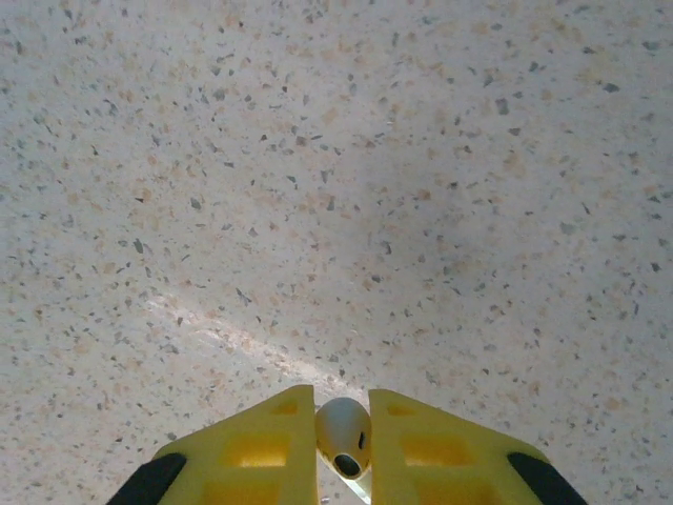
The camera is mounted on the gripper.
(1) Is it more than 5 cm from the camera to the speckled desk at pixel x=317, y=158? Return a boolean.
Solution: True
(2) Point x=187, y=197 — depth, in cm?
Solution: That's 13.5 cm.
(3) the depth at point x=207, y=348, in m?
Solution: Depth: 0.146 m.
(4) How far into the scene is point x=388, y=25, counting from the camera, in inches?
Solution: Looks like 4.5 in.
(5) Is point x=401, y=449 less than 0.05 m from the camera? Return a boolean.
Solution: False
